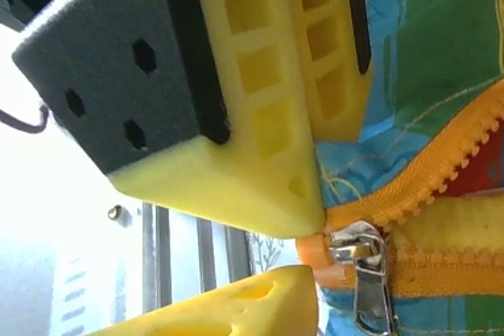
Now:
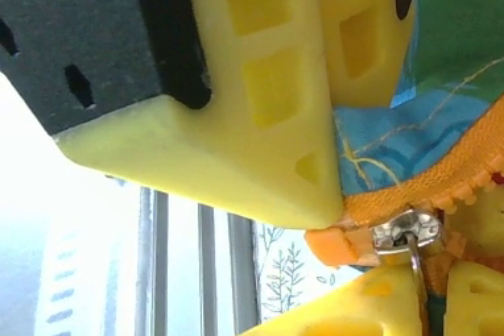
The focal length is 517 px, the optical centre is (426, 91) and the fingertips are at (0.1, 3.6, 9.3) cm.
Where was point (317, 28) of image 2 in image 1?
[300, 84]
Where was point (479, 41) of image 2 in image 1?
[453, 70]
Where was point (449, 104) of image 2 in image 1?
[401, 139]
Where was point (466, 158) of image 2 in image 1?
[411, 179]
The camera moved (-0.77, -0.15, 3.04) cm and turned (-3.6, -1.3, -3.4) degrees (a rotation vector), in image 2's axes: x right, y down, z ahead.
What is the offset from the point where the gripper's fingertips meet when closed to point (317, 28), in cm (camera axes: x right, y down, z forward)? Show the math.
In image 1: (300, 84)
Lens distortion: too large to triangulate
Depth by eye ≈ 7.3 cm
Right of the camera = (x − centre x) × depth ÷ focal length = (317 − 426) × 7.3 ÷ 517 = -1.5 cm
Down from the camera = (y − centre y) × depth ÷ focal length = (28 − 91) × 7.3 ÷ 517 = -0.9 cm
Offset = (right, down, depth) − fingertips = (-1.5, -0.9, 7.3) − (0.1, 3.6, 9.3) = (-1.6, -4.5, -2.0) cm
Between the fingers? no
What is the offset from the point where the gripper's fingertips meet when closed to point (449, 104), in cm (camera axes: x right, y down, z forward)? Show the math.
In image 1: (401, 139)
Lens distortion: small
With the camera's turn undone = (401, 139) rotated by (3.6, 1.3, 3.4) degrees = (411, 105)
Parallax in x = 411 − 449 = -38 px
Pixels from centre = 411 − 426 = -15 px
Depth = (focal length × move right − pixels from centre × move ahead) ÷ parallax = (517 × (-0.77) − (-15) × 3.04) ÷ (-38) = (-398.09 − (-45.6)) ÷ (-38) = -352.49 ÷ (-38) = 9.3 cm
Right of the camera = (x − centre x) × depth ÷ focal length = (449 − 426) × 9.3 ÷ 517 = 0.4 cm
Down from the camera = (y − centre y) × depth ÷ focal length = (104 − 91) × 9.3 ÷ 517 = 0.2 cm
Offset = (right, down, depth) − fingertips = (0.4, 0.2, 9.3) − (0.1, 3.6, 9.3) = (0.3, -3.4, 0.0) cm
Between the fingers? no
